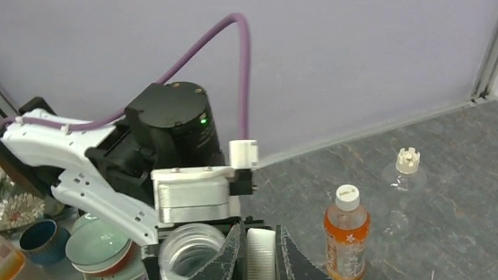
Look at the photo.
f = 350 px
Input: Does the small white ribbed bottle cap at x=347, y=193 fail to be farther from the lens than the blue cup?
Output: yes
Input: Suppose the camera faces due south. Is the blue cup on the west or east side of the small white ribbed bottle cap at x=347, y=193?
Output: east
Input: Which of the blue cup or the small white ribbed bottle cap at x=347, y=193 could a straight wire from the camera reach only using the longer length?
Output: the blue cup
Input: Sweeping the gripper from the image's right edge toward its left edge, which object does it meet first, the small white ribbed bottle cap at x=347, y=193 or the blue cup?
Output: the small white ribbed bottle cap
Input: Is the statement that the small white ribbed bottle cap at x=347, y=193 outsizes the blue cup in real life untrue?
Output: yes
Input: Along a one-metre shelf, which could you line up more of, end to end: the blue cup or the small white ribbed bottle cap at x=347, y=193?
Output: the small white ribbed bottle cap
